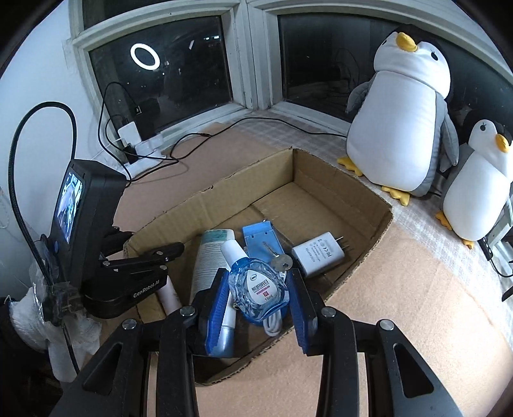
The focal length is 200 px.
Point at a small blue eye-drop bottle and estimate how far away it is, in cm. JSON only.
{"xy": [259, 291], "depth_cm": 10.0}
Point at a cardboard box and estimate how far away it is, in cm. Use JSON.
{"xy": [307, 197], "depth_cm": 28.1}
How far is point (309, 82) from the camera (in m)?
0.42
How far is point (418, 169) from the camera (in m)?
0.22
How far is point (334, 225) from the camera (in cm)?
24.5
